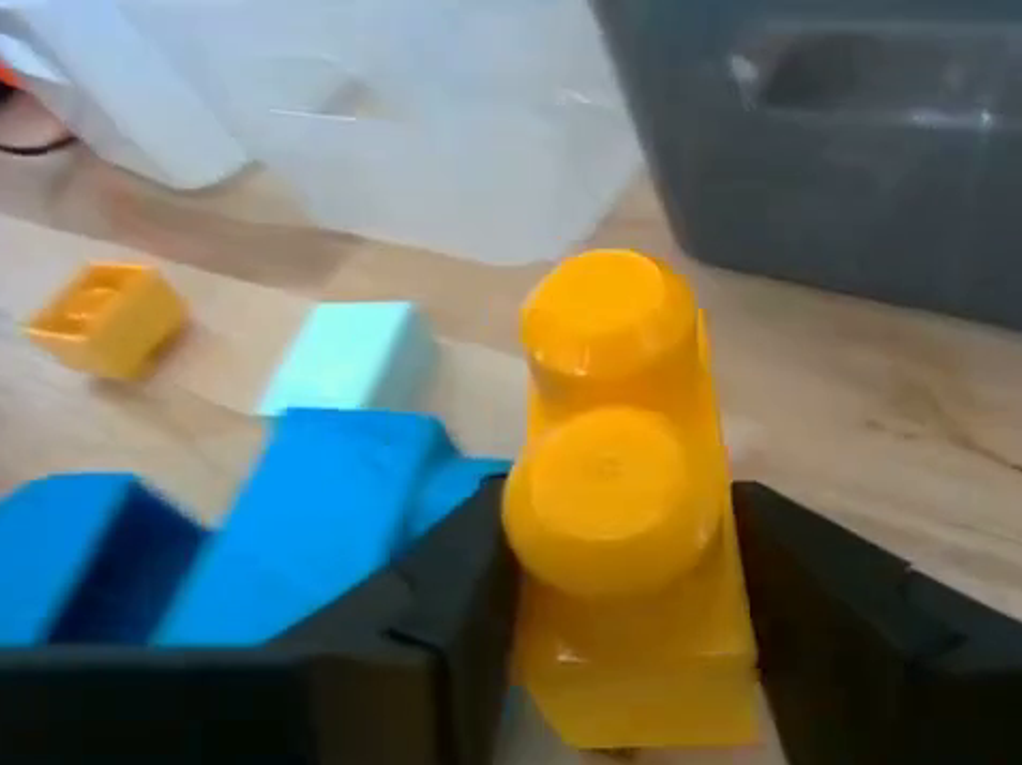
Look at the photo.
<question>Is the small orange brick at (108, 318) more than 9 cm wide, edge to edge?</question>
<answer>no</answer>
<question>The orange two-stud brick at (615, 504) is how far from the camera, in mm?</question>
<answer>76 mm</answer>
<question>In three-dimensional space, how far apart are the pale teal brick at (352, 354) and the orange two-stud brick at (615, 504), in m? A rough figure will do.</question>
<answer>0.12 m</answer>
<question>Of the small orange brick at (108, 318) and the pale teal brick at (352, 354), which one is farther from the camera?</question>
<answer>the small orange brick</answer>
